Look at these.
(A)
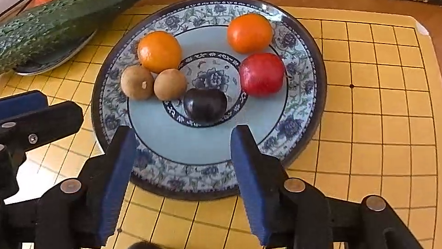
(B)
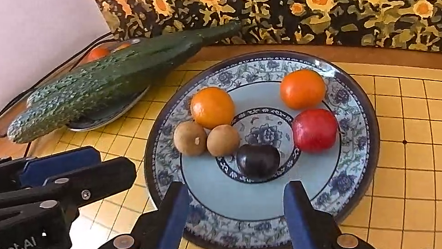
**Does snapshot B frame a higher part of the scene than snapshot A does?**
yes

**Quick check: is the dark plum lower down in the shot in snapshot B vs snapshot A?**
yes

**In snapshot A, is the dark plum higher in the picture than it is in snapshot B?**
yes

